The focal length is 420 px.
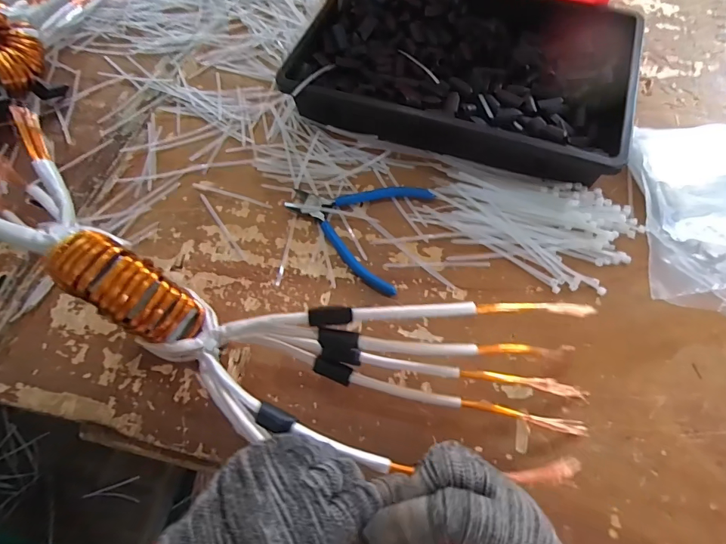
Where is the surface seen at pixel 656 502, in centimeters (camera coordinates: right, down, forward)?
(22.2, 17.3, 32.1)

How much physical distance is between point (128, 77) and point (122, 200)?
0.20 metres

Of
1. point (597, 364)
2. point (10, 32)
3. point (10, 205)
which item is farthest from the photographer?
point (10, 32)

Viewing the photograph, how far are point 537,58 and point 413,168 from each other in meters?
0.22

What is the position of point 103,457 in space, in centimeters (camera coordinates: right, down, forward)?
(-53.4, 37.9, 93.2)

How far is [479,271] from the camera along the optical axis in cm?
41.0

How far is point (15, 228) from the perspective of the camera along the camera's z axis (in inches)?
12.63

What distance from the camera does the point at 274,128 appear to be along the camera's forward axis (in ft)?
1.66

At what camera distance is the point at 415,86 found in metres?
0.47

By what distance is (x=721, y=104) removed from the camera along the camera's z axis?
47.9 centimetres

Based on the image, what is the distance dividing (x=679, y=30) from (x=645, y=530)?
602mm

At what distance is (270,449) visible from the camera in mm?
244

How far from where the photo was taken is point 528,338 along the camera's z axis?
0.38 metres

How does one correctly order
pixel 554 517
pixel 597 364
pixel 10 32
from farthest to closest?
1. pixel 10 32
2. pixel 597 364
3. pixel 554 517

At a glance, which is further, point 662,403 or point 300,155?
point 300,155

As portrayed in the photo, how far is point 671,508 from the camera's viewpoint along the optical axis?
31.8 centimetres

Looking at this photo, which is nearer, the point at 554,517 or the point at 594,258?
the point at 554,517

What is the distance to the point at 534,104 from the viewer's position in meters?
0.47

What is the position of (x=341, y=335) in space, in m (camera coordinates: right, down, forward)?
(-0.016, 0.047, 0.325)

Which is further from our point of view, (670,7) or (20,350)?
(670,7)

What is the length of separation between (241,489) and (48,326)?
310mm

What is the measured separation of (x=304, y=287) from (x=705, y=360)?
362mm

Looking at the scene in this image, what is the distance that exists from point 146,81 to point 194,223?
242 mm
